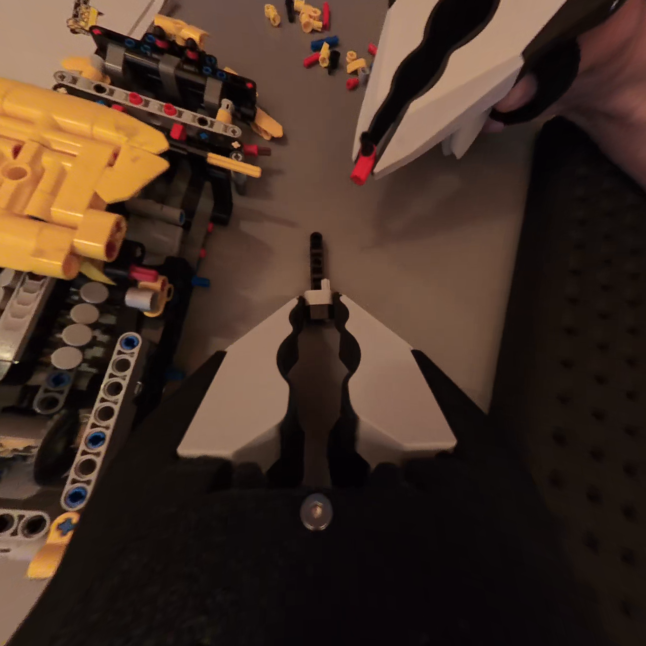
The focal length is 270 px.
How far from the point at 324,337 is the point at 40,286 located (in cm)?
11.7

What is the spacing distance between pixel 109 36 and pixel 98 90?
39 mm

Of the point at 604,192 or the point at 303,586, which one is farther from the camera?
the point at 604,192

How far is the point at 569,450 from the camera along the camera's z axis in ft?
0.473

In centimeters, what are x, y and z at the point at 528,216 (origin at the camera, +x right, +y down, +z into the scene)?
(15.4, -8.0, 20.3)

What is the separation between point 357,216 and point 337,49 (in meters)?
0.150

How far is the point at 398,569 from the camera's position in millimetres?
43

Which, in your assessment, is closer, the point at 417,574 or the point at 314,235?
the point at 417,574

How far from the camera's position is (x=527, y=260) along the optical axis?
0.614ft

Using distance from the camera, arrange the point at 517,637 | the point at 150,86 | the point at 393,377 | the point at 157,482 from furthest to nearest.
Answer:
the point at 150,86, the point at 393,377, the point at 157,482, the point at 517,637

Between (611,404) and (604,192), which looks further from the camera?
(604,192)

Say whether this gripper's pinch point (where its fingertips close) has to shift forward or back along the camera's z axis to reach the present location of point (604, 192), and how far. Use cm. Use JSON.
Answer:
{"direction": "forward", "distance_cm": 5.4}

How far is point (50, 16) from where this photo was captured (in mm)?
167

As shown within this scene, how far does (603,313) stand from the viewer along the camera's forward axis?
0.573ft

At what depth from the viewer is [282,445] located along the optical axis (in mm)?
71

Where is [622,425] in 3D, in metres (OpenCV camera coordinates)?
(0.172, 0.059, 0.155)

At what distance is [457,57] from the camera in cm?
10.8

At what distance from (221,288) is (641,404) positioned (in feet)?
0.837

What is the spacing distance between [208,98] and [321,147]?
0.073 m

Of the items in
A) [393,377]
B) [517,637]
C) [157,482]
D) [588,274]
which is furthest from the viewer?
[588,274]

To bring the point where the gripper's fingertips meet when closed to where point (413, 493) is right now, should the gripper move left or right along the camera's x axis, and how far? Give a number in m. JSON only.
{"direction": "right", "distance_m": 0.018}

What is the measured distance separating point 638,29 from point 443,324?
0.173m

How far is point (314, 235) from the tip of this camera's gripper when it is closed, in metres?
0.039

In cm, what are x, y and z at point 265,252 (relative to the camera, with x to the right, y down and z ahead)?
(-3.4, -4.2, 16.0)

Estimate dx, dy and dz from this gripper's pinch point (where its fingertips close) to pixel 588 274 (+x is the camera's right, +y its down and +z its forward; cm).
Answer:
(17.7, -1.8, 2.8)

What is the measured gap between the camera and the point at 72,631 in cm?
3.8

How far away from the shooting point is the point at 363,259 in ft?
0.566
